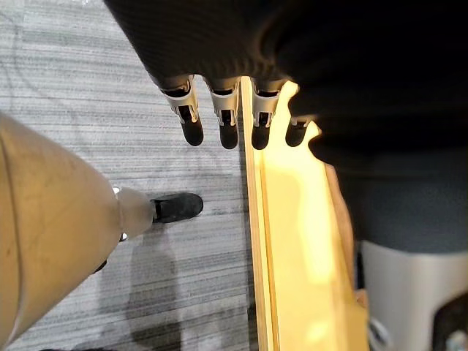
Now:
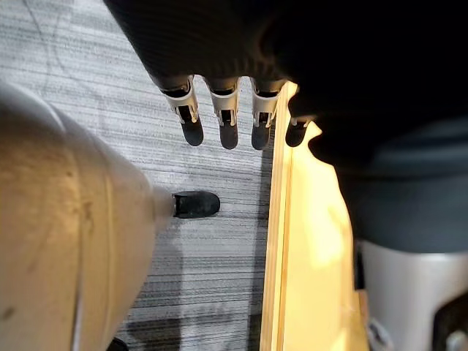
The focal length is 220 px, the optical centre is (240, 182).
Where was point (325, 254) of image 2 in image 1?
[308, 236]
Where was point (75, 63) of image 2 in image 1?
[33, 81]
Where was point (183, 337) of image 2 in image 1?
[184, 340]
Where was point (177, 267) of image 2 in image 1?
[168, 272]
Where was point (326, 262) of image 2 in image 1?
[311, 244]
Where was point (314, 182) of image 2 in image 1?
[288, 167]
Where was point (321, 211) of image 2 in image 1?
[299, 195]
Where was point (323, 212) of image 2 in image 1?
[301, 195]
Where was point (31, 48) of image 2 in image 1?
out of view
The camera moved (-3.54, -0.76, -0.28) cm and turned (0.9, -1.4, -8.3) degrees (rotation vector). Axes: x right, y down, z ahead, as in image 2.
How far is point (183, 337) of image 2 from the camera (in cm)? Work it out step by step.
Match in image 1: (184, 340)
Lens distortion: small
Corrected for the turn = (184, 340) rotated by (-0.9, 1.4, 8.3) degrees = (167, 335)
Parallax in x = 167 - 183 = -16 px
Pixels from centre = 167 - 240 = -73 px
Depth = (focal length × move right - pixels from centre × move ahead) / parallax = (220 × (-3.54) - (-73) × (-0.28)) / (-16) = (-778.8 - 20.44) / (-16) = -799.24 / (-16) = 50.0 cm
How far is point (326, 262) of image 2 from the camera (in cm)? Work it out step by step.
Match in image 1: (311, 244)
Lens distortion: small
Corrected for the turn = (311, 244) rotated by (-0.9, 1.4, 8.3) degrees = (307, 258)
Parallax in x = 307 - 326 = -19 px
Pixels from centre = 307 - 240 = 67 px
Depth = (focal length × move right - pixels from centre × move ahead) / parallax = (220 × (-3.54) - 67 × (-0.28)) / (-19) = (-778.8 - (-18.76)) / (-19) = -760.04 / (-19) = 40.0 cm
